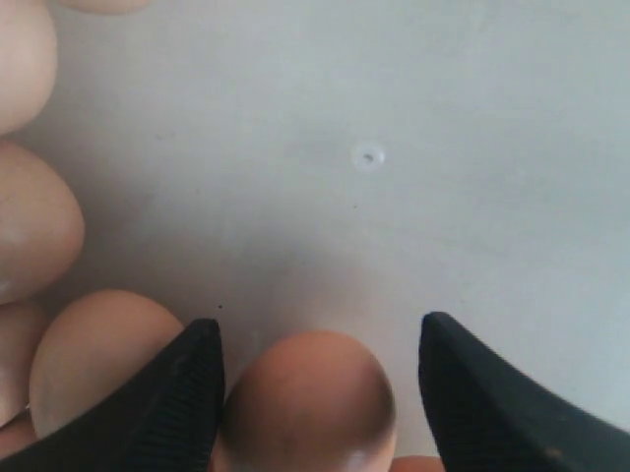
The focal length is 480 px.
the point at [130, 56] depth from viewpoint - 0.123 m
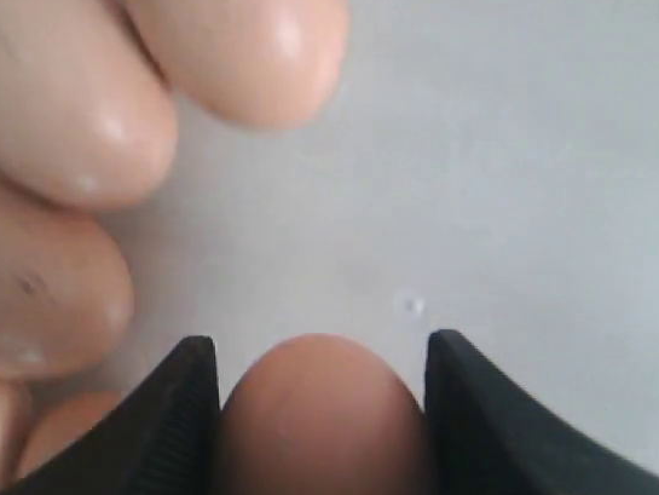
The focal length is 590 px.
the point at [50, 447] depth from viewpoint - 0.150 m
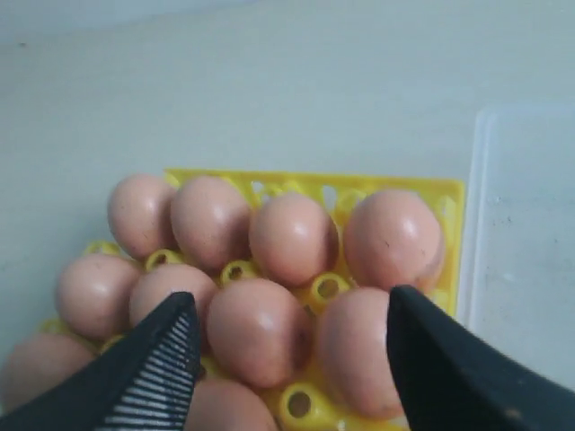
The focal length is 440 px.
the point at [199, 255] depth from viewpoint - 0.215 m
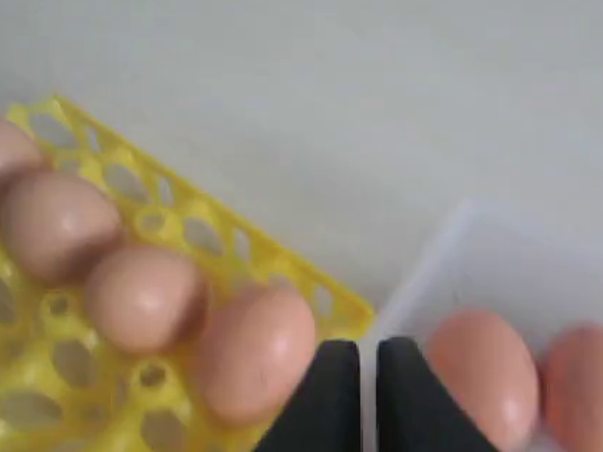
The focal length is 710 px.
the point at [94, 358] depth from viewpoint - 0.281 m
